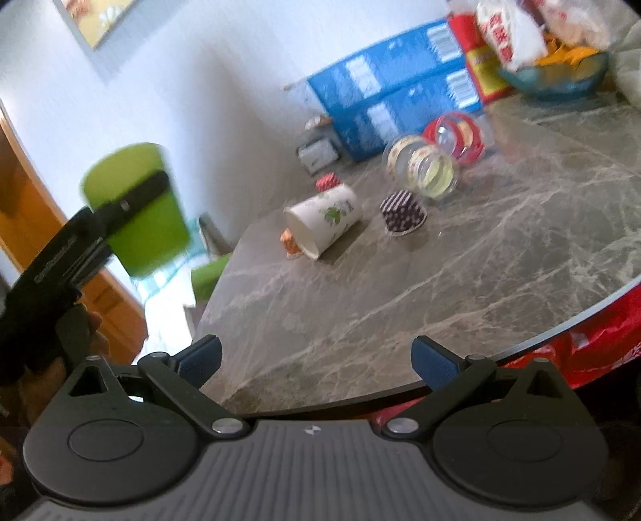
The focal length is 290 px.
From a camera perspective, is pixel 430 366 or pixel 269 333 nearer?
pixel 430 366

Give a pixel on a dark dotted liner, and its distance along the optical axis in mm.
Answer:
(403,214), 296 mm

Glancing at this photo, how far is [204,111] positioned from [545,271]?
0.920 metres

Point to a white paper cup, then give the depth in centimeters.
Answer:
(322,220), 33.8 centimeters

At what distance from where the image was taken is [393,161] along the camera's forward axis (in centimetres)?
32.9

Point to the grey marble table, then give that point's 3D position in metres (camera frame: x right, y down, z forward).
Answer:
[460,272], at (0.115, 0.006, 0.218)

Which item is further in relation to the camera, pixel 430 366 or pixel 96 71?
pixel 96 71

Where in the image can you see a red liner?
(327, 182)

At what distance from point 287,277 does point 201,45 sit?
775mm

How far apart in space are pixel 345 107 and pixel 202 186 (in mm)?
589

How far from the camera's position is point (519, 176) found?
0.258 metres

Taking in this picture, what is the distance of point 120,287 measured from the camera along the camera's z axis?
1.216 meters

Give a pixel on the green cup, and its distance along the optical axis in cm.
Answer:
[152,232], 16.7 cm

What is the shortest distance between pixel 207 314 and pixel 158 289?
2.407 ft

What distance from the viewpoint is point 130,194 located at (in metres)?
0.151

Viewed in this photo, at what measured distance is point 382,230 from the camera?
335 mm

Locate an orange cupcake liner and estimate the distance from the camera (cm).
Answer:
[289,240], 40.2 cm

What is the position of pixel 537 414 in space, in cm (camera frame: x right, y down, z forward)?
(5.1, 3.4, 4.8)

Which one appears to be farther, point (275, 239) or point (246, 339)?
point (275, 239)

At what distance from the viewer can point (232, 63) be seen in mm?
692

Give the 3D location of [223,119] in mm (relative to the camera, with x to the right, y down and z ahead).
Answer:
(-277, -436, 792)

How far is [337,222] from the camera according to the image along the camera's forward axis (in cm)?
34.7

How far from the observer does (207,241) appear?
3.075ft
